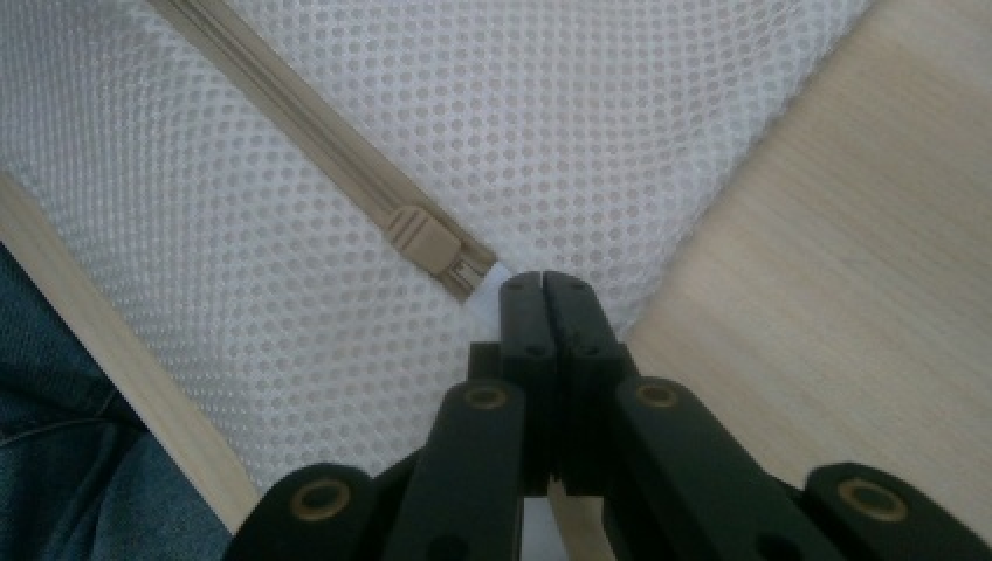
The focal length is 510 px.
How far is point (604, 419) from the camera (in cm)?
6.8
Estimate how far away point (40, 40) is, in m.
0.14
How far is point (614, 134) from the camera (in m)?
0.12
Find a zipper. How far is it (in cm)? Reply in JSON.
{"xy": [429, 239], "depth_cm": 11.8}
